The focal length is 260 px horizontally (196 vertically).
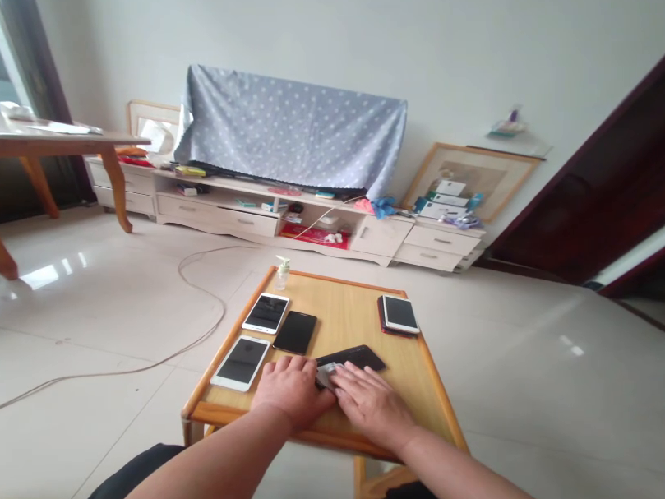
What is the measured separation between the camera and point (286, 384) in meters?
0.368

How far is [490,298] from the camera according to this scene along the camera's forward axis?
218.7 centimetres

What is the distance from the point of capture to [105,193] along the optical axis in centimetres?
189.5

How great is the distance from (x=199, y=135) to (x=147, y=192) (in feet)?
2.260

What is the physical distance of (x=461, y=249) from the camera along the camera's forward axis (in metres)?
2.072

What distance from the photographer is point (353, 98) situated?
5.293ft

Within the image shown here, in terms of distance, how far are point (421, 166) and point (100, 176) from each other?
7.822ft

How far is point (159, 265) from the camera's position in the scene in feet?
4.933

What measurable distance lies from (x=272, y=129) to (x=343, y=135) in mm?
447

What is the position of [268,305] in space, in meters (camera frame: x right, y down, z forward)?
(-0.194, 0.223, 0.739)

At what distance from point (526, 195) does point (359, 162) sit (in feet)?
4.219

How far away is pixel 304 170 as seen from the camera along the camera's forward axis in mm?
1843

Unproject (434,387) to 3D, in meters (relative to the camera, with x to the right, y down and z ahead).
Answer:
(0.189, 0.351, 0.501)

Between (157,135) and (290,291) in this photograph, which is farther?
(157,135)

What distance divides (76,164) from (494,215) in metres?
3.374

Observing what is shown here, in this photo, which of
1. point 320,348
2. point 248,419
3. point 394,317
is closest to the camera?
point 248,419

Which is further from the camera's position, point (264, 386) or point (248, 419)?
point (264, 386)

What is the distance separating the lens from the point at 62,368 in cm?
74.6

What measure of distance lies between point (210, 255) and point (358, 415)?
5.160ft

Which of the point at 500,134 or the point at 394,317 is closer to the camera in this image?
the point at 394,317

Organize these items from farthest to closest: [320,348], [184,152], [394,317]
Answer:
[184,152] → [394,317] → [320,348]

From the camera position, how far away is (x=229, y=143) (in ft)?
5.628

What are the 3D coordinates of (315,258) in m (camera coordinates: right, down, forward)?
(-0.139, 0.093, 1.894)
